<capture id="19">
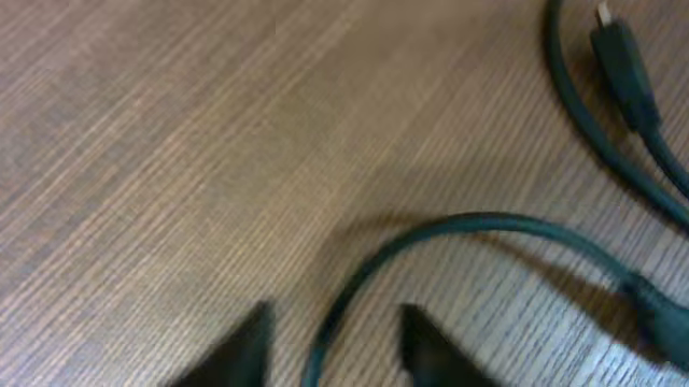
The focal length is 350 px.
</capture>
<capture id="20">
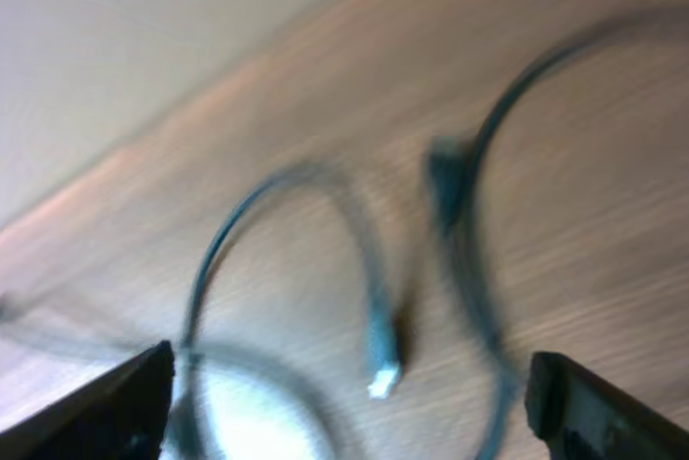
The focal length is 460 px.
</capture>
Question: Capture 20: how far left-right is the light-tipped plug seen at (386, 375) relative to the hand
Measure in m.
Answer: right by 0.013

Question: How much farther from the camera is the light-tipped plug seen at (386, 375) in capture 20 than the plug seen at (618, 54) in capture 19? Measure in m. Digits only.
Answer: 0.076

